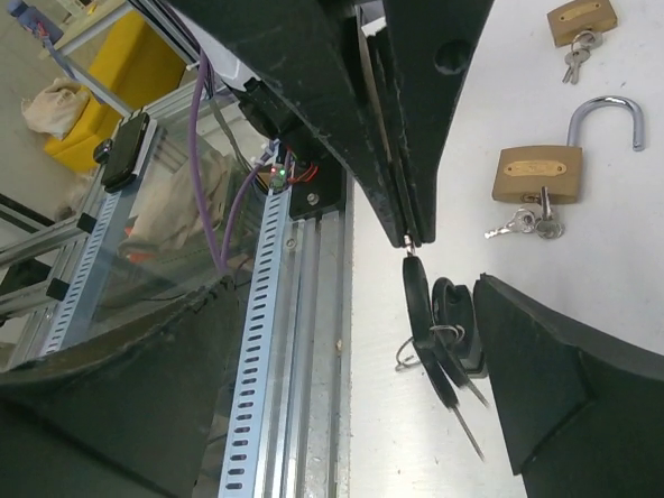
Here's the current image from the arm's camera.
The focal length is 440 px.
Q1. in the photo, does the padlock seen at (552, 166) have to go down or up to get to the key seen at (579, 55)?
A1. Up.

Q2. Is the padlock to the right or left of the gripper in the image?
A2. Right.

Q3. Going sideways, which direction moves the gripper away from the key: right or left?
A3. Left.

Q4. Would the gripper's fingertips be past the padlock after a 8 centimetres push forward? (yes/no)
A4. No.

